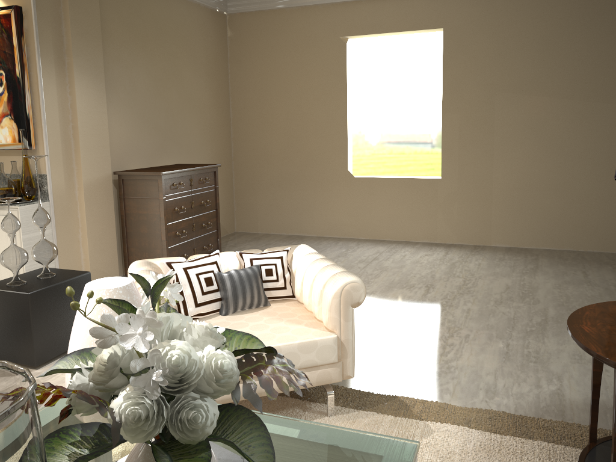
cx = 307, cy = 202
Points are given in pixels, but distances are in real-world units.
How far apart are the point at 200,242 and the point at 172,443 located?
3.33 metres

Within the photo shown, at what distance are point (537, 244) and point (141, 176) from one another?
133 inches

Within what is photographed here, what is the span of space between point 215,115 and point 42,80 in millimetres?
2102

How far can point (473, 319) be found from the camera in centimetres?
303

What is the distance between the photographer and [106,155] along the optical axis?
12.5ft

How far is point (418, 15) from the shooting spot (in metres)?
4.78

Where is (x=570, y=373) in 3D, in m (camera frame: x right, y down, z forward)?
(1.16, 0.75, 2.35)

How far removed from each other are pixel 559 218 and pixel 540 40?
152 centimetres

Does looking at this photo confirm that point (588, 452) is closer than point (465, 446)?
Yes

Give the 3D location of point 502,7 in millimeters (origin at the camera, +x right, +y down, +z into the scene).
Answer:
(1648, -1656, 4526)

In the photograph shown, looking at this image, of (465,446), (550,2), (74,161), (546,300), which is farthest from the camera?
(550,2)

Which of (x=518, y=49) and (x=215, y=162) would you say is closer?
(x=518, y=49)

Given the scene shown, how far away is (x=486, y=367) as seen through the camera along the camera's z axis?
7.94ft

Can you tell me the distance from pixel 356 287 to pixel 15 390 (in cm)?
141

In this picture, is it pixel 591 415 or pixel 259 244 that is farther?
pixel 259 244

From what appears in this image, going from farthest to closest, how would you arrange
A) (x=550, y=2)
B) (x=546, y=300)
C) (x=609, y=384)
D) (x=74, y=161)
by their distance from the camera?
1. (x=550, y=2)
2. (x=74, y=161)
3. (x=546, y=300)
4. (x=609, y=384)

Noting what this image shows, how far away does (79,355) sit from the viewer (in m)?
1.11

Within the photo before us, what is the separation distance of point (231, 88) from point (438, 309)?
3.37 metres

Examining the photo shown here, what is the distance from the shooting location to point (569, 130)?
4.47 meters

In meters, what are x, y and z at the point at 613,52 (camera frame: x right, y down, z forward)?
(2.45, -1.20, 4.28)

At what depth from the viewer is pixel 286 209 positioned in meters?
5.51

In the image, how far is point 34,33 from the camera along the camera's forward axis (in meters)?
3.29

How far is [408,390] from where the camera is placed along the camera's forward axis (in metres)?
2.23
